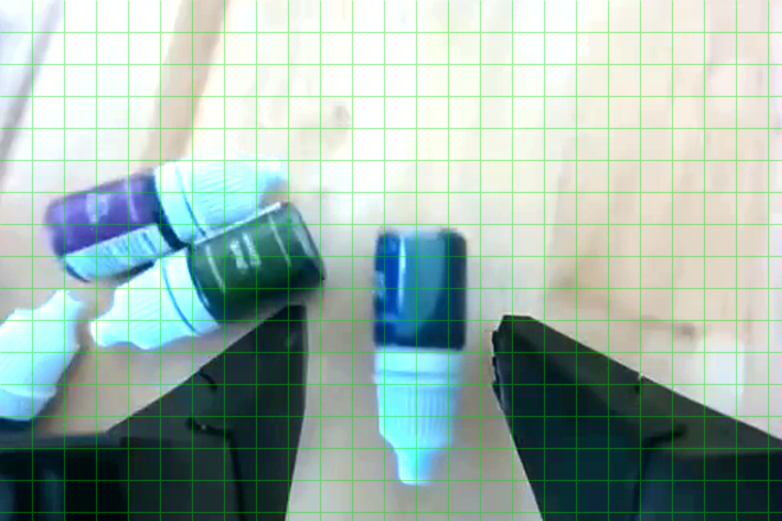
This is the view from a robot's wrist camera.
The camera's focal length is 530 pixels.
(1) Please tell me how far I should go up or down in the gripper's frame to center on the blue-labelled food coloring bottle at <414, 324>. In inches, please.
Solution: 0.2 in up.
